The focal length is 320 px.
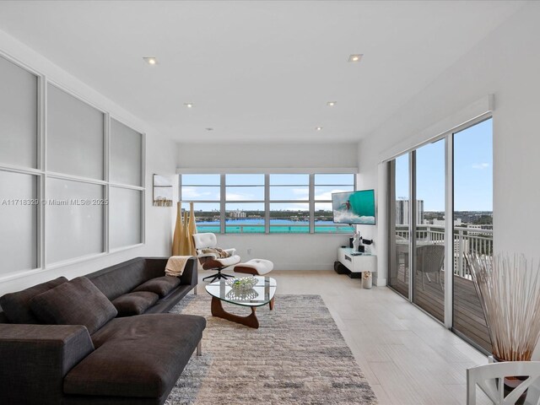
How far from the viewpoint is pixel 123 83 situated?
3.54m

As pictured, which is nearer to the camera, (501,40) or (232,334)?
(501,40)

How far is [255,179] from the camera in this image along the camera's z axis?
7031 millimetres

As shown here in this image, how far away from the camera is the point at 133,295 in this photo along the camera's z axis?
3.25m

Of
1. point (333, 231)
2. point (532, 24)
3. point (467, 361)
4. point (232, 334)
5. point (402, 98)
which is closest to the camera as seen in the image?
point (532, 24)

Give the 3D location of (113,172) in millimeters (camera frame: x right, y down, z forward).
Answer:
(-2050, -392, 4156)

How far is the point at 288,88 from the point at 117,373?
3142 mm

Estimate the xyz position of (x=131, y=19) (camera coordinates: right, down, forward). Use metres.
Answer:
(-1.02, -1.34, 2.33)

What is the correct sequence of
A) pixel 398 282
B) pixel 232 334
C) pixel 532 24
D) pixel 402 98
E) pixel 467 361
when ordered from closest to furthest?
1. pixel 532 24
2. pixel 467 361
3. pixel 232 334
4. pixel 402 98
5. pixel 398 282

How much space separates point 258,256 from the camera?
6.87m

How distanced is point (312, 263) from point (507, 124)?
4.89 m

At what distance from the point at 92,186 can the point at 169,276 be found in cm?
143

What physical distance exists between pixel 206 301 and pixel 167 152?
3.13 meters

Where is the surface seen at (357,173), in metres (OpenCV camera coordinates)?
(1.85, -0.62, 6.73)

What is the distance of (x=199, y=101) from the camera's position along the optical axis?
4.13 m

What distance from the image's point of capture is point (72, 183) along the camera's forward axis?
11.0ft

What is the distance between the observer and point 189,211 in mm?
6926

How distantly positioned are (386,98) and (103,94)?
11.4ft

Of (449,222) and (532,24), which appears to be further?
(449,222)

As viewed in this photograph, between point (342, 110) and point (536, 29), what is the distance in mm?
2543

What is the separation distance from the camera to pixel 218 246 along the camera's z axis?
683 cm

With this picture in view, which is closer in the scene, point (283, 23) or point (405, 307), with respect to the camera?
point (283, 23)

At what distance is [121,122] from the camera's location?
4.37 meters
